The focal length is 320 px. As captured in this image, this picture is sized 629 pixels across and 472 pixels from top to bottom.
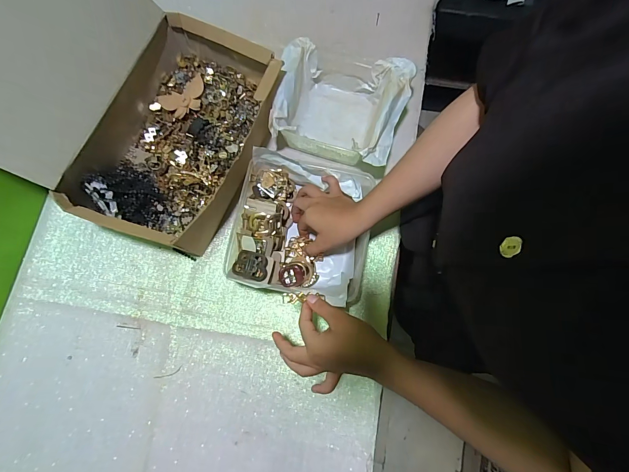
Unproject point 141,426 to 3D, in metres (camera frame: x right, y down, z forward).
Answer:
(-0.251, 0.277, 0.464)

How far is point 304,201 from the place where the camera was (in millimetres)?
481

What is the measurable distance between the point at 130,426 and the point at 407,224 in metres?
0.497

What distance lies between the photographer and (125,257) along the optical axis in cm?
51.5

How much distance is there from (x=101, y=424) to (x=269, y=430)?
244mm

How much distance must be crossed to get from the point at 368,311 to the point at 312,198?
196 mm

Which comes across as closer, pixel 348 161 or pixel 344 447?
pixel 344 447

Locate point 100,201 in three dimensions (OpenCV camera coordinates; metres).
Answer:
(-0.303, -0.049, 0.452)

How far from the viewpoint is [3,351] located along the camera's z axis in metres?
0.471

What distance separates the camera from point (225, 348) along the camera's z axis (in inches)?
19.25

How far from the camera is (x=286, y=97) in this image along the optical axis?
495 mm

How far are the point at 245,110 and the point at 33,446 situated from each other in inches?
23.00

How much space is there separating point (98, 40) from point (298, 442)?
0.623m

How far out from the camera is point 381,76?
1.711 ft

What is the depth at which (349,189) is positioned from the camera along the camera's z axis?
0.487 m

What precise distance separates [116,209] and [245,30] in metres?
0.406

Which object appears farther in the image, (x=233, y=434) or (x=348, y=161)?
(x=348, y=161)

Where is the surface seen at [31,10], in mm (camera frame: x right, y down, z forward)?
(-342, -273, 385)

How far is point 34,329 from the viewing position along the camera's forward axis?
0.483m

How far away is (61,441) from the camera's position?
0.454 m
